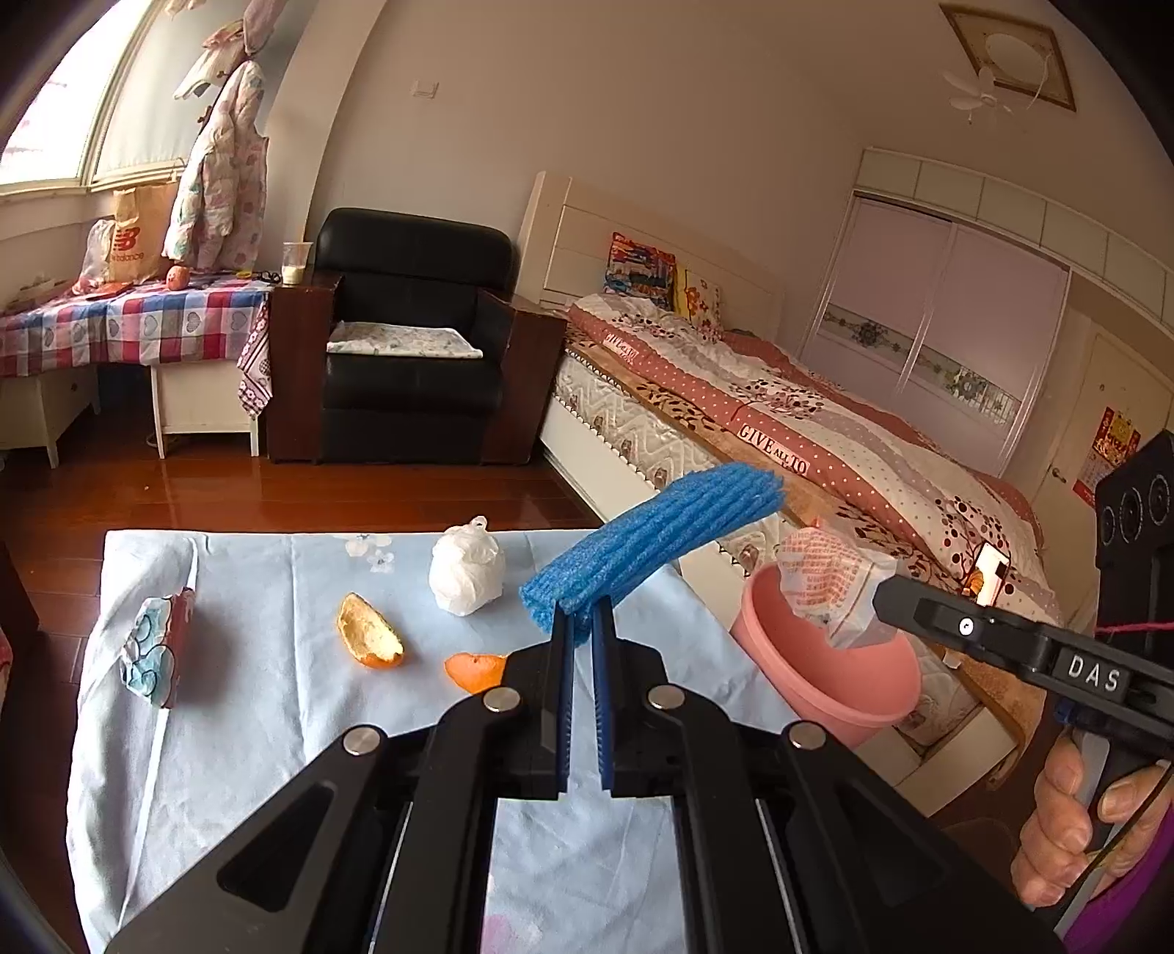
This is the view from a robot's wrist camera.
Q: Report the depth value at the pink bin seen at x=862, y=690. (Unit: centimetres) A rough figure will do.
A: about 43 centimetres
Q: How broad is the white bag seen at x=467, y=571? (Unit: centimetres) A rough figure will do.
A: about 6 centimetres
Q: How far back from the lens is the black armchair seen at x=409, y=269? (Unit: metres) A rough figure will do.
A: about 1.48 metres
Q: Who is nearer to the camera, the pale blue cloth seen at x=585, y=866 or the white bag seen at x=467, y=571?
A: the pale blue cloth
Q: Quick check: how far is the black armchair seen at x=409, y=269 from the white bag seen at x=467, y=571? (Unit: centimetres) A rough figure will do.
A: about 161 centimetres
